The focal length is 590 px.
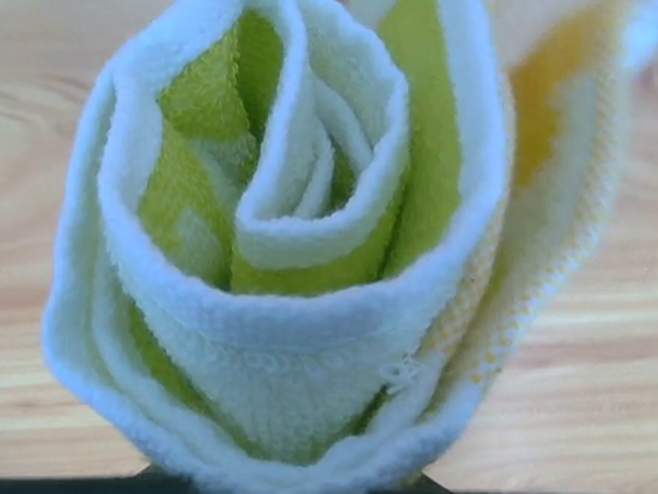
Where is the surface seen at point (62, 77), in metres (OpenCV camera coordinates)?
(-0.082, -0.052, 0.179)

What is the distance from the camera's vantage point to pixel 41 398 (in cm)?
25.8

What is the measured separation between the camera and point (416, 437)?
0.228 ft

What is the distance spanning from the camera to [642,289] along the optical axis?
22.3 centimetres

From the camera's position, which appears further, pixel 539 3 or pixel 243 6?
pixel 539 3

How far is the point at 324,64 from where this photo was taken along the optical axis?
0.10 metres

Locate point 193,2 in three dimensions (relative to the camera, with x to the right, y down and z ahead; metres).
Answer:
(-0.020, -0.036, 0.089)

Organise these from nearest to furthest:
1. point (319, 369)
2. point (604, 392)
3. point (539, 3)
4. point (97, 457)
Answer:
point (319, 369)
point (539, 3)
point (604, 392)
point (97, 457)

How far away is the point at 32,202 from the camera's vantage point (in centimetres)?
20.2

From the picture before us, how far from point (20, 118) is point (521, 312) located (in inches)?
6.76

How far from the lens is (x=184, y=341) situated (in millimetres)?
72

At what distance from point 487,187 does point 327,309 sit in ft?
0.08

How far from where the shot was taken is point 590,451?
0.27 m

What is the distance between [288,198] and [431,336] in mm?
30

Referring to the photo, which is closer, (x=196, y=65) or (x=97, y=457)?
(x=196, y=65)

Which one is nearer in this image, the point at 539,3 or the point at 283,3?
the point at 283,3

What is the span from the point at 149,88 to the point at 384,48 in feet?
0.12

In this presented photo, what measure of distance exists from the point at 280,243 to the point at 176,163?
0.02 meters

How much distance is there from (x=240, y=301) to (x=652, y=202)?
18.1cm

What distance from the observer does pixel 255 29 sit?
0.306 feet

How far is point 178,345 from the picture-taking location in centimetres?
7.3

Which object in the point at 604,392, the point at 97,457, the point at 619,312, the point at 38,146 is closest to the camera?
the point at 38,146

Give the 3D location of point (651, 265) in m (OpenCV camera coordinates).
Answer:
(0.115, 0.007, 0.217)
